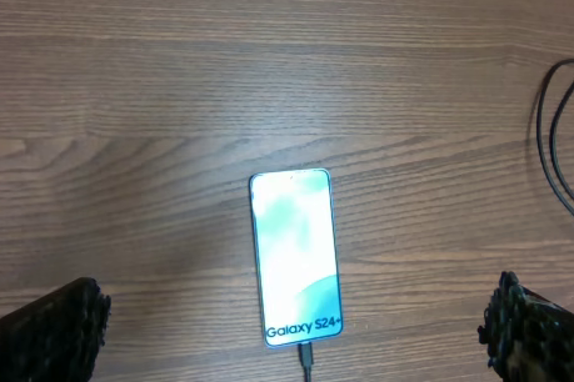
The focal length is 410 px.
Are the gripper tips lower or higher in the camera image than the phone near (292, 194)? lower
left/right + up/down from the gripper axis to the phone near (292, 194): left: 0.010 meters; down: 0.124 meters
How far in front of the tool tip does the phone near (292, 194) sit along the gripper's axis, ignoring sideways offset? 0.254 meters
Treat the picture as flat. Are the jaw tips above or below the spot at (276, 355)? above
